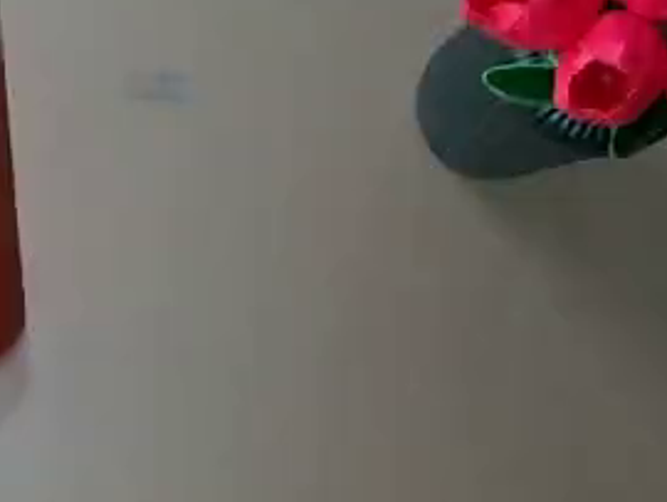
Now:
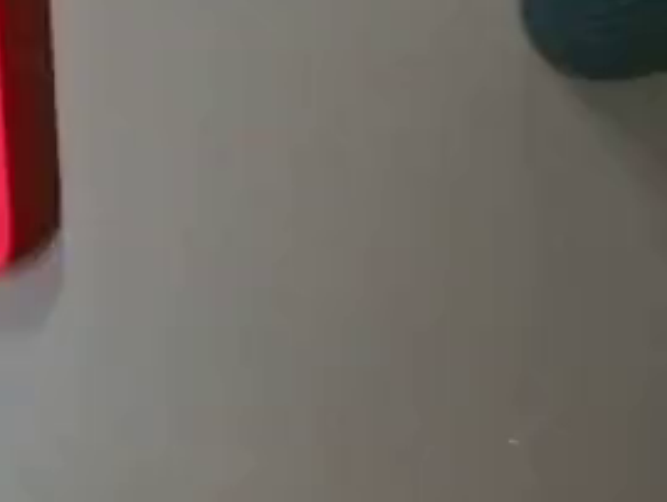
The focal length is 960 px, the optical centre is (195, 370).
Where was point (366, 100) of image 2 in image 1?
[290, 206]
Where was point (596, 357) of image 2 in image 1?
[515, 424]
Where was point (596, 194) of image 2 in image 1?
[500, 278]
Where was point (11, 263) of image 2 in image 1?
out of view
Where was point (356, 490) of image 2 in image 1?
out of view
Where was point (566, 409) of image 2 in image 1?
[493, 473]
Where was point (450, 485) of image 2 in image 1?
out of view
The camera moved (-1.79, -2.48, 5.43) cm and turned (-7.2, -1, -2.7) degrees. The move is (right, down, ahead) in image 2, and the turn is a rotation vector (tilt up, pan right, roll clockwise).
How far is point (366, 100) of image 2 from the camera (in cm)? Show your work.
Match in image 1: (290, 206)
Lens distortion: small
Corrected for the turn = (290, 206) rotated by (7.2, 1, 2.7) degrees = (321, 83)
Parallax in x = 321 - 366 = -45 px
Pixels from centre = 321 - 195 = 126 px
Depth = (focal length * move right - pixels from centre * move ahead) / parallax = (960 * (-1.79) - 126 * 5.43) / (-45) = (-1718.4 - 684.18) / (-45) = -2402.58 / (-45) = 53.4 cm
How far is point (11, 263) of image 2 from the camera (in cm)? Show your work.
Match in image 1: out of view, so can't triangulate
Depth: about 56.2 cm
